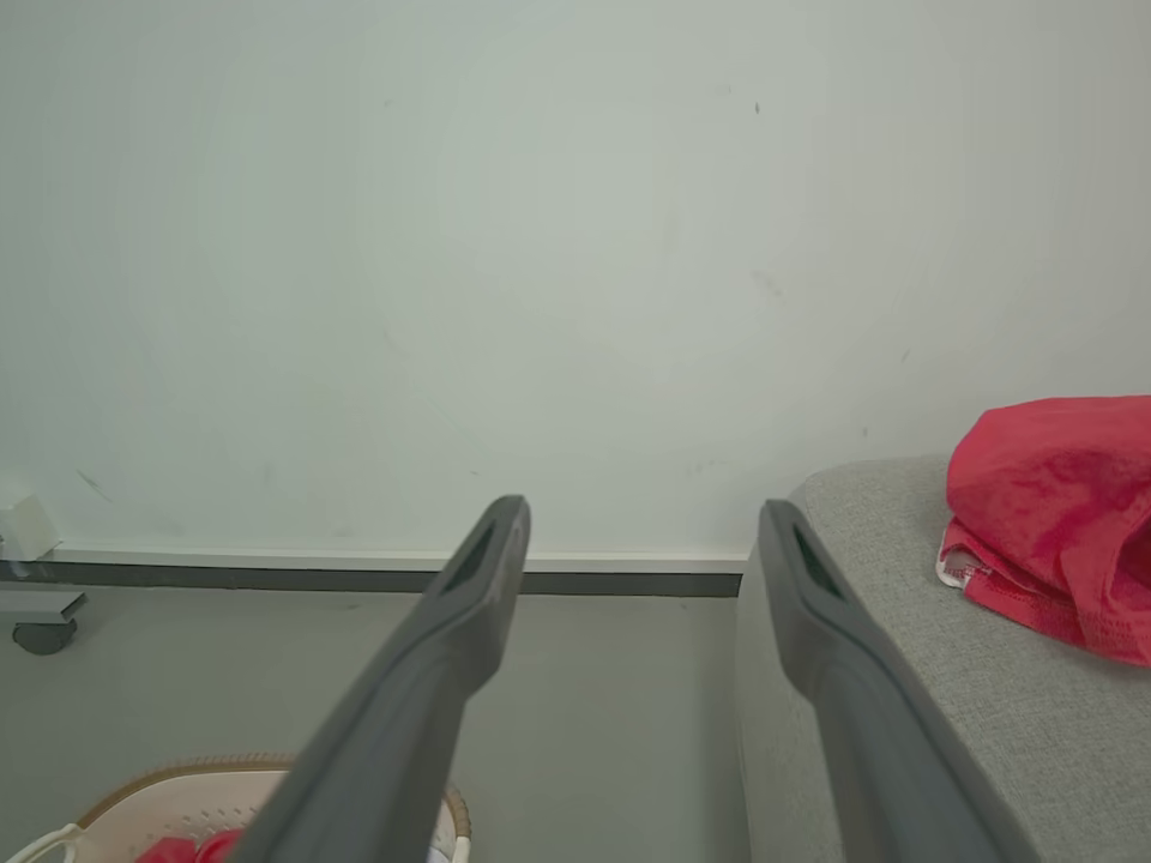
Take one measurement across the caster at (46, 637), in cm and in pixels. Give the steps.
Physical size ≈ 7.2 cm
Endpoints: (15, 640), (72, 636)
Apparent size = sqrt((72 - 15)^2 + (640 - 636)^2) = 57 px
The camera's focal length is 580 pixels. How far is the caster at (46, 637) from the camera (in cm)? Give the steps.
Distance from the camera = focal length * physical size / apparent size = 580 * 7.2 / 57 = 73.3 cm
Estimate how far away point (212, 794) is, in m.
0.450
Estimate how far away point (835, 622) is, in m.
0.078
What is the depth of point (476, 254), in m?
0.620
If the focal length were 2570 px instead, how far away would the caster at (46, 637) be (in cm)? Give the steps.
Distance from the camera = focal length * physical size / apparent size = 2570 * 7.2 / 57 = 324.6 cm
